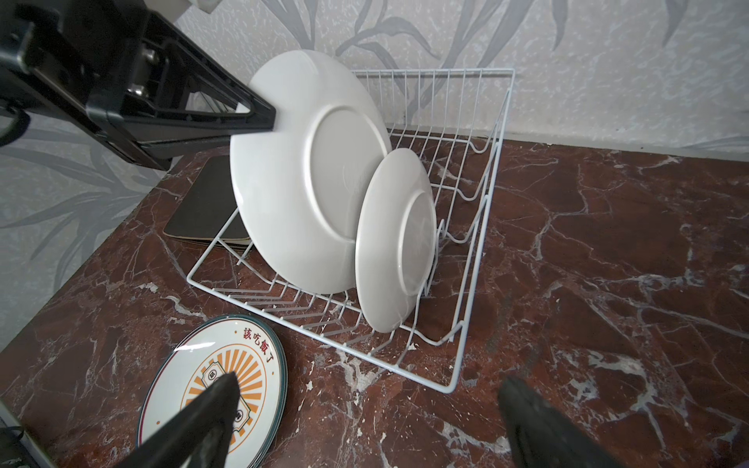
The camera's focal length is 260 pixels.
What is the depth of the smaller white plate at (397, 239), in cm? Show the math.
Actual span ≈ 17.6 cm
Edges: (384, 332), (407, 149)
Span in the image = √((407 - 384)² + (332 - 149)²) = 184 px
Depth = focal length · actual span / span in the image = 260 · 17.6 / 184 = 24.9 cm
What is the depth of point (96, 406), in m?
0.396
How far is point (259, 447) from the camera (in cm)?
30.9
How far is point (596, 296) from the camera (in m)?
0.333
